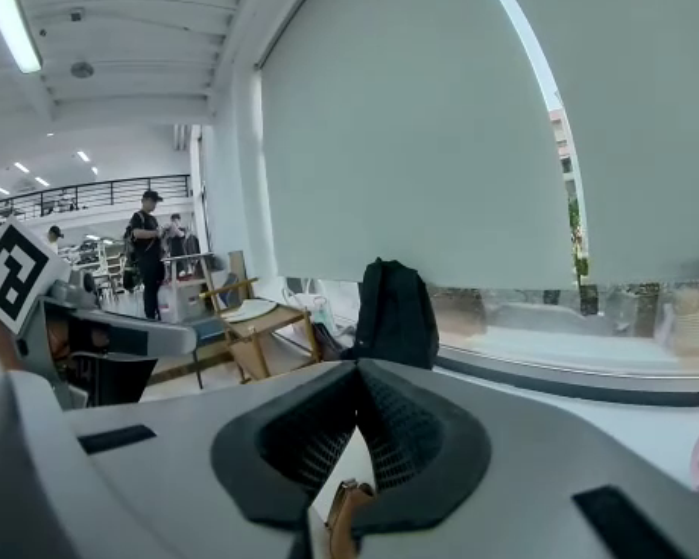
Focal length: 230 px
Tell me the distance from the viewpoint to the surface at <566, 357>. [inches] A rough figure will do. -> It's roughly 25 in from the lens.
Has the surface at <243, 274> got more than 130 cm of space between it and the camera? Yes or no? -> yes
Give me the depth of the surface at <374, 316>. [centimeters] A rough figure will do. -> Roughly 83 cm from the viewpoint.
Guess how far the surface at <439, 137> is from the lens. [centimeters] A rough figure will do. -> 59 cm.
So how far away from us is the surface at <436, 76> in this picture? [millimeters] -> It's roughly 513 mm from the lens.
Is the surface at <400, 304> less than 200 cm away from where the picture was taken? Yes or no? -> yes
